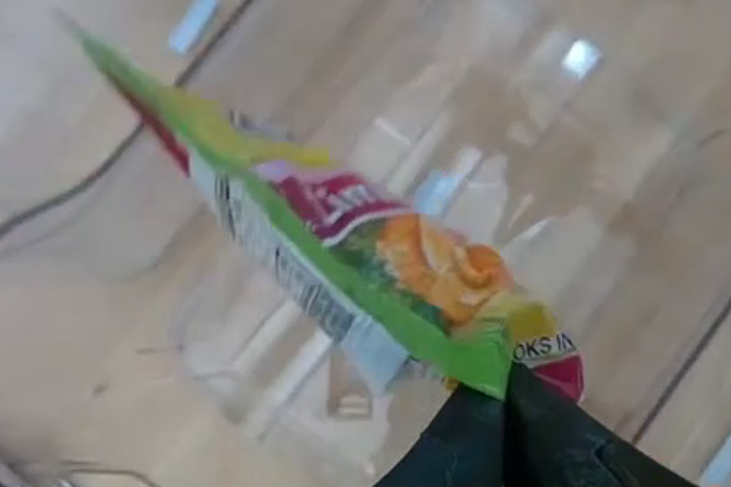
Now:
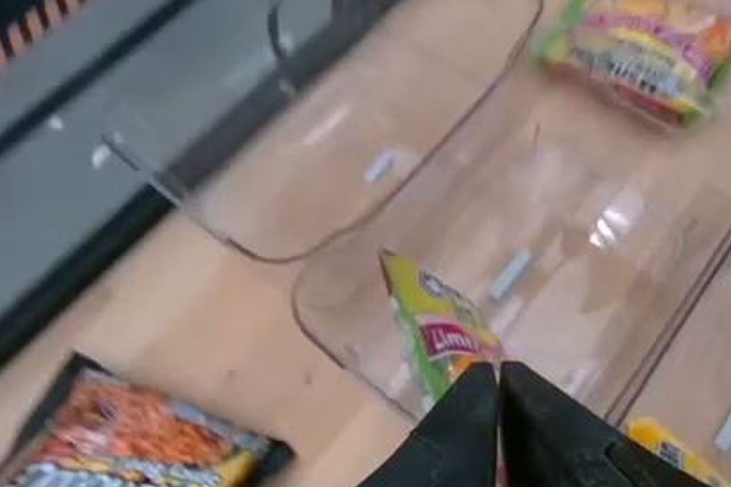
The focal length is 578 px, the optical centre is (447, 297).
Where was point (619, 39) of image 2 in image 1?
out of view
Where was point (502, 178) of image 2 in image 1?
[409, 40]
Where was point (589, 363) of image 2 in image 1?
hidden
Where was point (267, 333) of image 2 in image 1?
[31, 313]
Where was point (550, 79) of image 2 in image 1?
out of view
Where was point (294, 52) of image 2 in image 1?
out of view
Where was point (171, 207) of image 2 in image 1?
out of view
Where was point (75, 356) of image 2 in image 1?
out of view
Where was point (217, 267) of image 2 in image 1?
out of view
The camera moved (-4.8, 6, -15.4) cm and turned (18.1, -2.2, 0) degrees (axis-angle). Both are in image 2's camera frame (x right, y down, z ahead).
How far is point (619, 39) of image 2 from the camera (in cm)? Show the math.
In image 1: out of view, so can't triangulate
Depth ~ 44.4 cm
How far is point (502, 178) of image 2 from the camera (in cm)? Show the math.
In image 1: (409, 40)
Lens distortion: small
Without the rotation = (409, 40) rotated by (-18.1, 2.2, 0) degrees = (434, 238)
Disparity in x = 434 - 502 = -68 px
Pixels from centre = 434 - 447 = -13 px
Depth = (focal length * move right - pixels from centre * move ahead) / disparity = (578 * (-4.8) - (-13) * (-15.4)) / (-68) = (-2774.4 - 200.2) / (-68) = -2974.6 / (-68) = 43.7 cm
